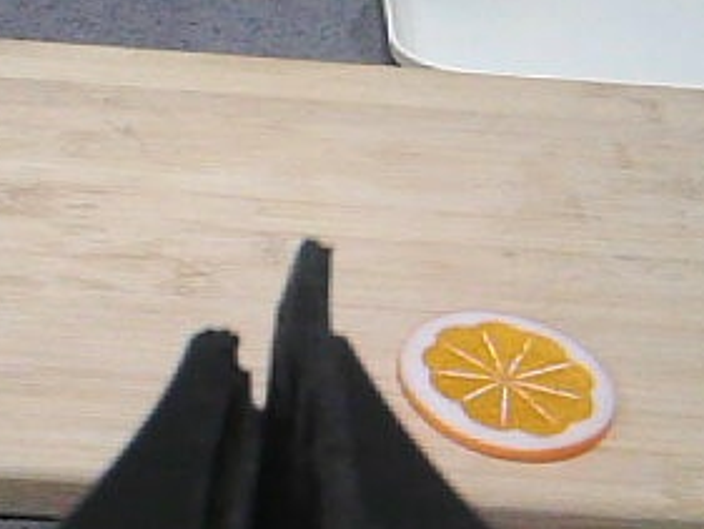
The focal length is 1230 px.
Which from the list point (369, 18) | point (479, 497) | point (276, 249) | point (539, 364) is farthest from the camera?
point (369, 18)

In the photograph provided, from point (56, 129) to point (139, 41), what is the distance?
4.64 inches

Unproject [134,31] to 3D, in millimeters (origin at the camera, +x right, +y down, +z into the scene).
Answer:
(-99, -106, 549)

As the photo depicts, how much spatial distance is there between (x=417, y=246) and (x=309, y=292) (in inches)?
10.67

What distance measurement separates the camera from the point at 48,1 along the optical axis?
22.29 inches

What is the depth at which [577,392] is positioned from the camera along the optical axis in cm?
34.1

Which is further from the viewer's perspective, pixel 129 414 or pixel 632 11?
pixel 632 11

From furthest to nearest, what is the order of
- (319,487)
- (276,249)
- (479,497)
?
(276,249), (479,497), (319,487)

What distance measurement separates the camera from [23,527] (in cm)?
30.7

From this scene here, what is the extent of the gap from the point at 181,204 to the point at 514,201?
0.12 m

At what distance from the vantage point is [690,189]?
44.6cm

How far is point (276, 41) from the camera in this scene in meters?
0.55

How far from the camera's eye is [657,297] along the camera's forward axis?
38.8 cm

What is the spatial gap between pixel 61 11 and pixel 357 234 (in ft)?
0.78

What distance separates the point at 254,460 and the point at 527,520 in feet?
0.68

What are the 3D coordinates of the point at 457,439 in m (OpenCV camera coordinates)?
(0.027, 0.044, 0.323)

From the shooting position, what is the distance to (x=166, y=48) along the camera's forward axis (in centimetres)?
53.5

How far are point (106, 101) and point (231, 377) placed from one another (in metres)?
0.36

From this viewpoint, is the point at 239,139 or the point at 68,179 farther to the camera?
the point at 239,139

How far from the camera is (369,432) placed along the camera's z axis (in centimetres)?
9.9

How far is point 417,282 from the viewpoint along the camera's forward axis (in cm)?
38.1

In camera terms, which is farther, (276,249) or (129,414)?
(276,249)

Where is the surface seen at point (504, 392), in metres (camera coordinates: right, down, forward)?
(0.041, 0.034, 0.337)
